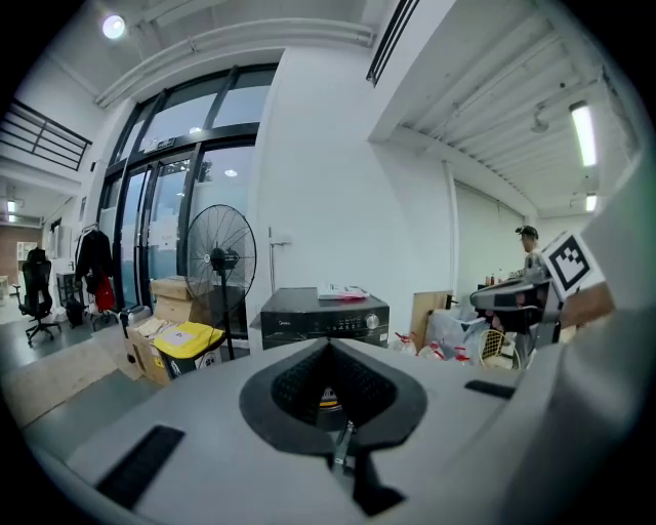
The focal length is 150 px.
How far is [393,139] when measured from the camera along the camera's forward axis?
1.435 metres

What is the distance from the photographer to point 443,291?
1.601 m

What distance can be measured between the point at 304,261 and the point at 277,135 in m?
1.368

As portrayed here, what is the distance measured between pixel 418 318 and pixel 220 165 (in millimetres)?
3049

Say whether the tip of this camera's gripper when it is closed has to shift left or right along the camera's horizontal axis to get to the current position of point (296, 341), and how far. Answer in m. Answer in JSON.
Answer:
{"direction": "left", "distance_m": 0.143}

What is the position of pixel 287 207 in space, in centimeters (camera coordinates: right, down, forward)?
(-36.7, -51.0, 135.3)

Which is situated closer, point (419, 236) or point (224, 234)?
point (224, 234)

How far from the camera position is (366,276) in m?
1.470

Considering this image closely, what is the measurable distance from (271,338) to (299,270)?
80.5 centimetres

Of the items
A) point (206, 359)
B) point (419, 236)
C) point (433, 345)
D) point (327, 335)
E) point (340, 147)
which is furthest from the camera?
point (419, 236)

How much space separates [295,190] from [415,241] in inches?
53.11

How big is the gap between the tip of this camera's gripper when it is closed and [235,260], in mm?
1239

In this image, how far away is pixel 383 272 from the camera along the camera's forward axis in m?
1.495

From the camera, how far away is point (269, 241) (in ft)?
4.319

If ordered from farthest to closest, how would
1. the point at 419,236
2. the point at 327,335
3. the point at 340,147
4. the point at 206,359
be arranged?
1. the point at 419,236
2. the point at 340,147
3. the point at 206,359
4. the point at 327,335

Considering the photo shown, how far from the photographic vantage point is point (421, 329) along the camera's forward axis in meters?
1.575

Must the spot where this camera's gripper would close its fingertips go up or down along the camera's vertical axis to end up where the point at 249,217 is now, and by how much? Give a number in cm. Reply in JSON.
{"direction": "up", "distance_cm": 46.4}

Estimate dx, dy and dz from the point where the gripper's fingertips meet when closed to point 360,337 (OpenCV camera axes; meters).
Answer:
(0.144, 0.293, 0.555)

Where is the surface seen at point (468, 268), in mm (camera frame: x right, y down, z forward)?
(1970, 72, 1712)

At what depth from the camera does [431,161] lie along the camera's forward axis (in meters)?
1.578

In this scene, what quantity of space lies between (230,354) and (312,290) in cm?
98.4

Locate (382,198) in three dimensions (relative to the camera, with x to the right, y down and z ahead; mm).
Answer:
(571, -667, 1475)

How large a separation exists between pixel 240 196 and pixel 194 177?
2.496 feet

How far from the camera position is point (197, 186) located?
150.9 cm

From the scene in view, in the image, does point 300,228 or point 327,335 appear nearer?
point 327,335

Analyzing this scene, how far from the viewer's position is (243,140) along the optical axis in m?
1.532

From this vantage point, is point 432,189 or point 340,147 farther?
point 432,189
